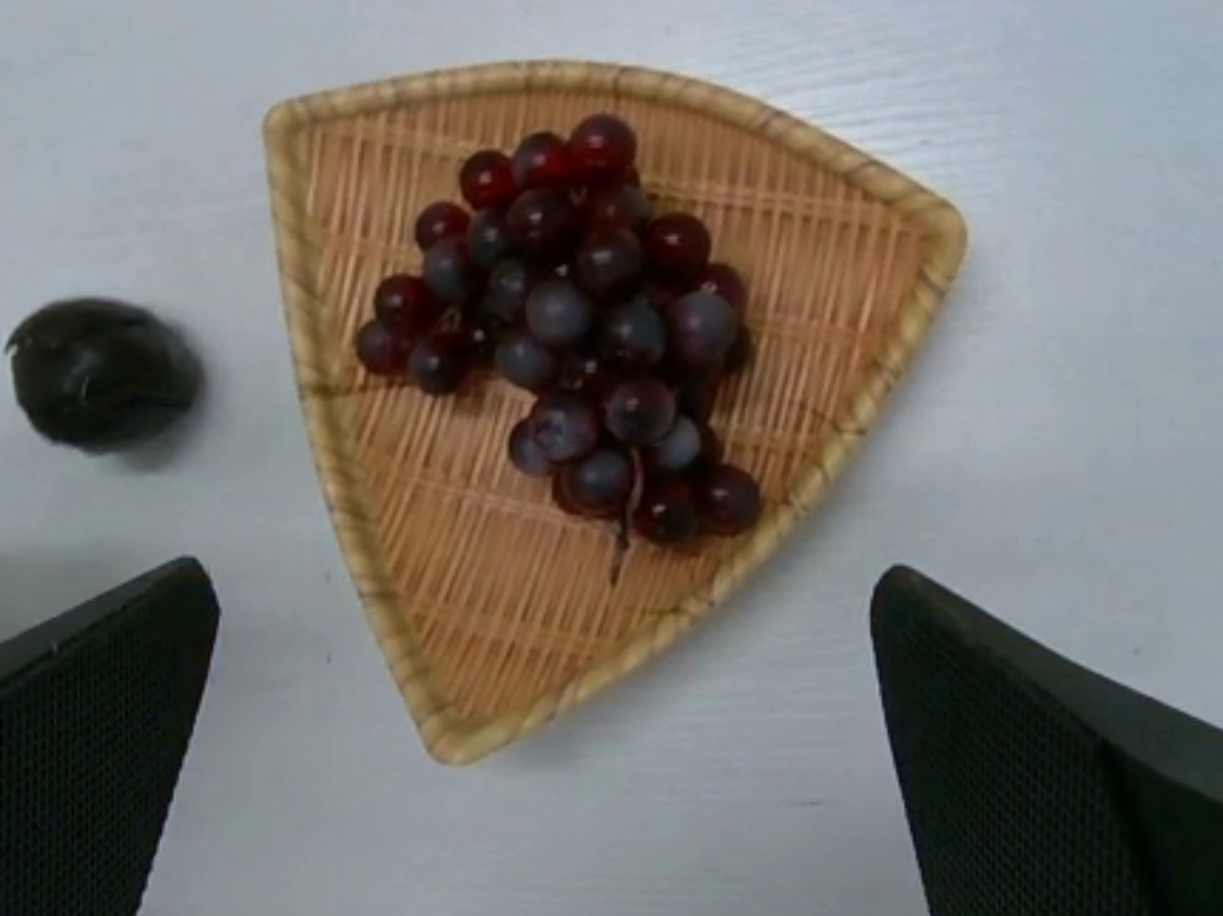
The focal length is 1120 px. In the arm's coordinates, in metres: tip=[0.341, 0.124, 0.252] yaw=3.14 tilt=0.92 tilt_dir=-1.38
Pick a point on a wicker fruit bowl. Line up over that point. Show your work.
Wicker fruit bowl: at (501, 615)
Spot straight below the gripper: (722, 525)
Offset right in the picture ≈ -0.074 m
Offset up in the picture ≈ -0.031 m
Picture right, in the arm's axes = (cos(yaw), sin(yaw)) = (cos(3.14), sin(3.14)) = (-1.000, 0.002)
Picture up, in the arm's axes = (-sin(yaw), cos(yaw)) = (-0.002, -1.000)
Move = offset right · picture right + offset up · picture up = -0.074 · (-1.000, 0.002) + (-0.031) · (-0.002, -1.000) = (0.074, 0.031) m
New position = tip + move = (0.341, 0.124) + (0.074, 0.031) = (0.415, 0.155) m
Length of the move = √(0.074² + 0.031²) = 0.080 m
Lined up to begin with (within 0.02 m)? 0.080 ≥ 0.02, so no
